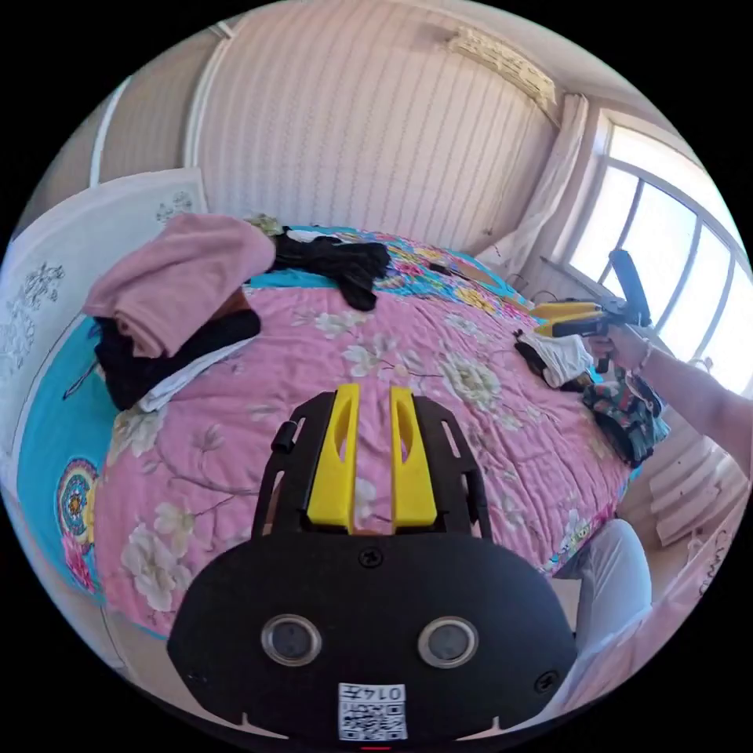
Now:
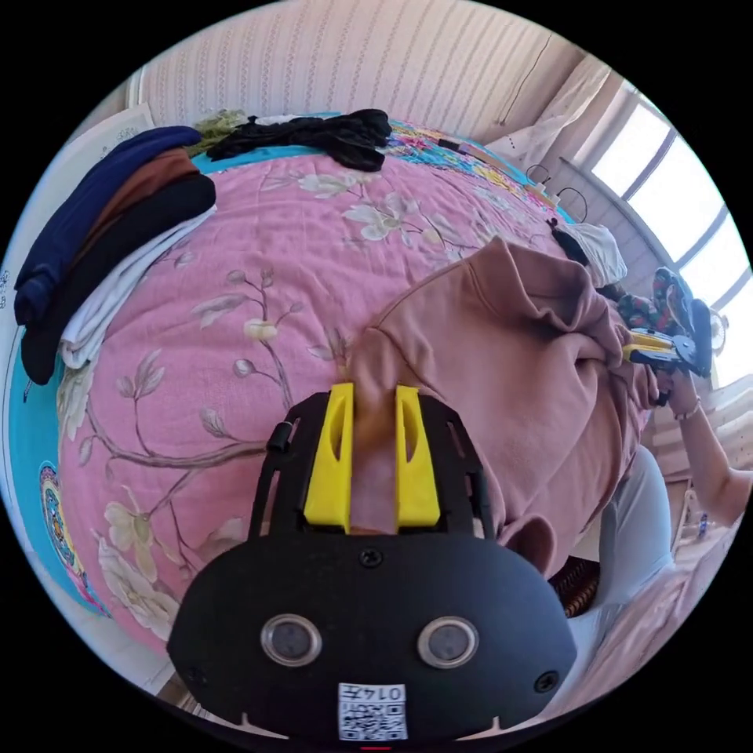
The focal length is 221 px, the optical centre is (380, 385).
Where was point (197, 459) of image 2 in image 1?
[240, 490]
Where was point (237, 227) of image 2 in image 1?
[274, 354]
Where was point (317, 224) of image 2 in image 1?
[324, 362]
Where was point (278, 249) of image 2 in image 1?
[299, 379]
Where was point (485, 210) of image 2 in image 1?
[451, 339]
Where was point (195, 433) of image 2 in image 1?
[241, 476]
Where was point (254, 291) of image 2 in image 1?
[283, 405]
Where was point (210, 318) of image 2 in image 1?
[257, 416]
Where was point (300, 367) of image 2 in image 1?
hidden
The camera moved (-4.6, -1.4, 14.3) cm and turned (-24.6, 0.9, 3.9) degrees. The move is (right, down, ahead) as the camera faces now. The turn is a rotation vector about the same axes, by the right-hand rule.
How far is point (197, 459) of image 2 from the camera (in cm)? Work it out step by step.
Same point in image 1: (240, 490)
Lens distortion: too large to triangulate
Depth ≈ 11.7 cm
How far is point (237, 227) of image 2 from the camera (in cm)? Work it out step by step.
Same point in image 1: (274, 354)
Lens distortion: too large to triangulate
Depth ≈ 19.5 cm
